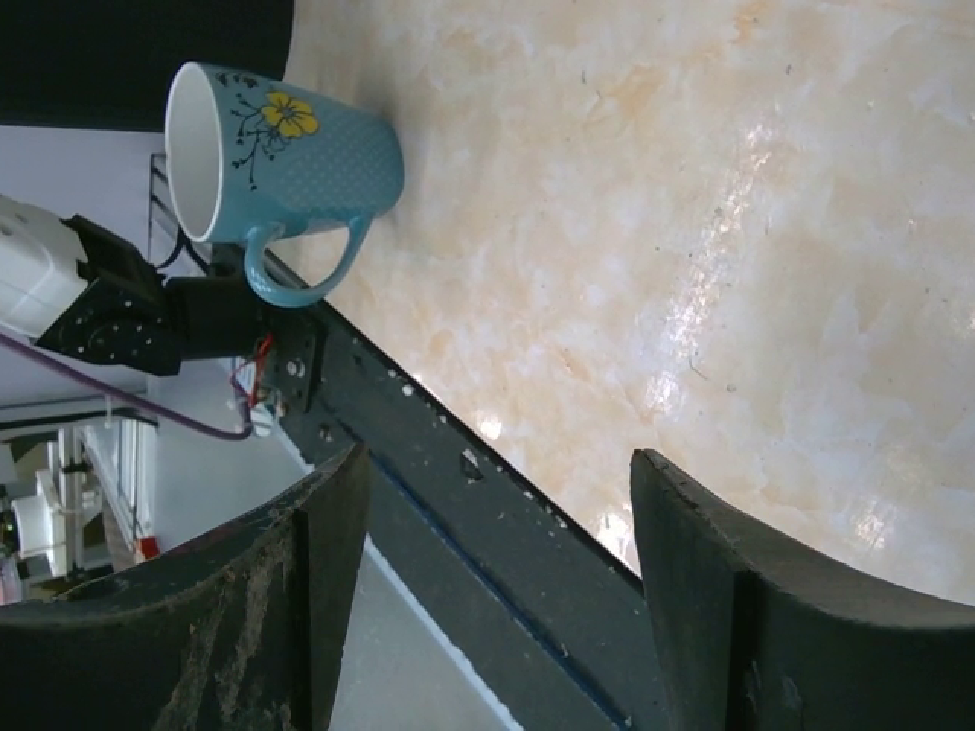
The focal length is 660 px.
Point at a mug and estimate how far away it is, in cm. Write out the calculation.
Pixel: (285, 160)
Opposite edges: (166, 154), (369, 224)
Apparent span = √((369 - 166)² + (224 - 154)²) = 215 px
Actual span ≈ 10.8 cm
Depth = focal length × actual span / apparent span = 660 × 10.8 / 215 = 33.2 cm
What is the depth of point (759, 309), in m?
0.22
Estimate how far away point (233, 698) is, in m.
0.08
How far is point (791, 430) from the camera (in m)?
0.22
